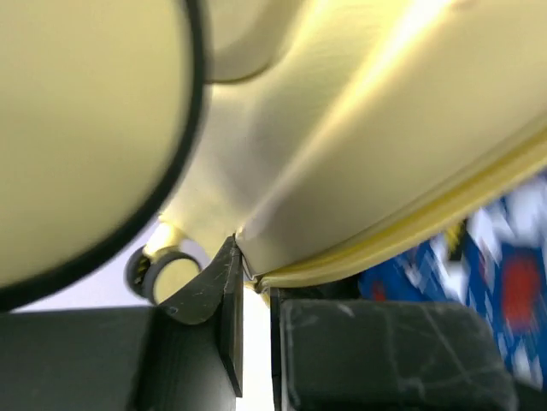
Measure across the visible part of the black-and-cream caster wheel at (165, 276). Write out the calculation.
True size ≈ 7.5 cm
Endpoints: (143, 295), (191, 256)
Size in pixels = √((191 − 143)² + (295 − 256)²) = 62 px
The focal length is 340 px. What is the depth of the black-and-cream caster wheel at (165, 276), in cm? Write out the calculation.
Distance from the camera = focal length × true size / size in pixels = 340 × 7.5 / 62 = 41.1 cm
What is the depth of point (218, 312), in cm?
8.8
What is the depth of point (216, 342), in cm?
8.7
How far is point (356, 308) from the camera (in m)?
0.04
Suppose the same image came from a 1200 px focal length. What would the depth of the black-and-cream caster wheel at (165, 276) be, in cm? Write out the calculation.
Distance from the camera = focal length × true size / size in pixels = 1200 × 7.5 / 62 = 145.2 cm
